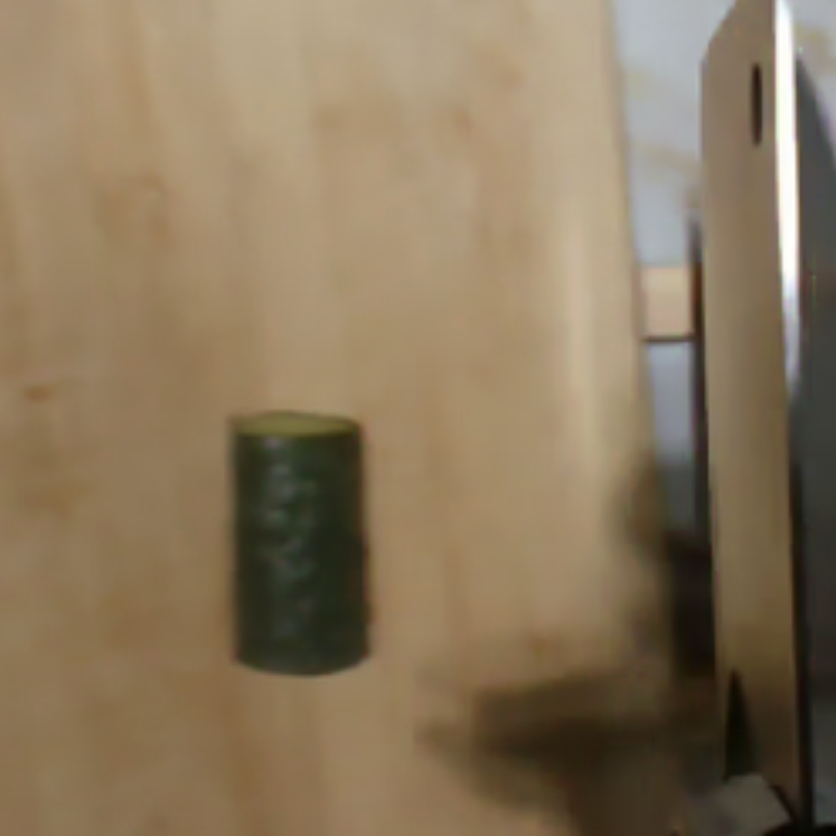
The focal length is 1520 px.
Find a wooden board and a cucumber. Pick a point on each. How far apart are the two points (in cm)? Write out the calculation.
Wooden board: pixel (169, 159), depth ≈ 38.8 cm
Cucumber: pixel (297, 448), depth ≈ 37.2 cm
Difference in the image plane ≈ 8.2 cm
Depth difference = 38.8 − 37.2 = 1.6 cm
Straight-line distance = √(difference in the image plane² + depth difference²) = √(8.2² + 1.6²) = 8.4 cm
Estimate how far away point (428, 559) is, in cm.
40.4
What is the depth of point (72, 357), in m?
0.40
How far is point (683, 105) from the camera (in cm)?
40.2
